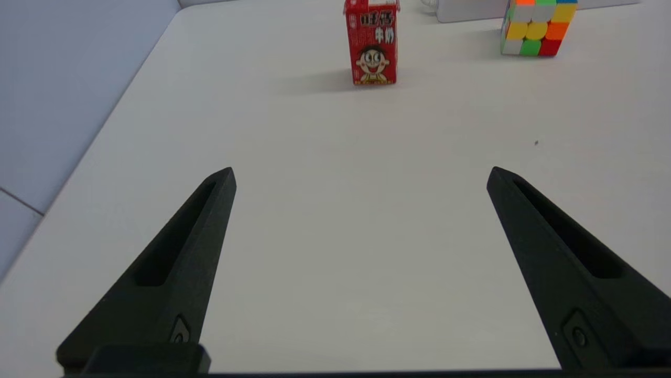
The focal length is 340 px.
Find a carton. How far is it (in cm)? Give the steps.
Position in the image: (372, 44)
Endpoints: (348, 42), (397, 42)
Apparent size = 397 - 348 = 49 px
Actual size ≈ 4.9 cm
Distance = focal length · actual size / apparent size = 340 · 4.9 / 49 = 34.0 cm
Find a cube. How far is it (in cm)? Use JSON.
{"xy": [537, 26], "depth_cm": 34.8}
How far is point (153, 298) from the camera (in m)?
0.069
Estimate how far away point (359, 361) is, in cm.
21.8
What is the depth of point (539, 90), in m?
0.341
